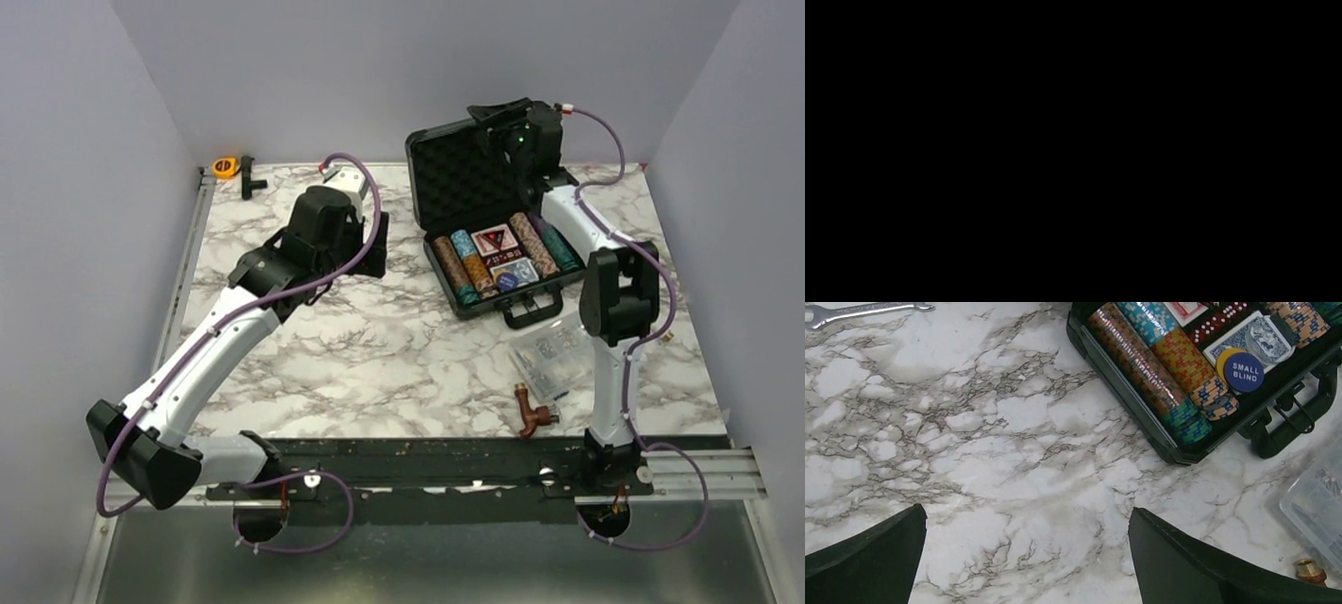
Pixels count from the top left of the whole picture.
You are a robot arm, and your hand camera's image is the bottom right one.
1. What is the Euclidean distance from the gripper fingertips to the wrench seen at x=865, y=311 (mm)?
The wrench seen at x=865, y=311 sits 390 mm from the gripper's fingertips.
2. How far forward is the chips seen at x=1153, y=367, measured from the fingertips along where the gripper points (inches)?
The forward distance from the fingertips along the gripper's pointing direction to the chips seen at x=1153, y=367 is 10.0 in.
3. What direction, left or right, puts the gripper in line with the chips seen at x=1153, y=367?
Aligning the TCP with the chips seen at x=1153, y=367 requires a shift to the right.
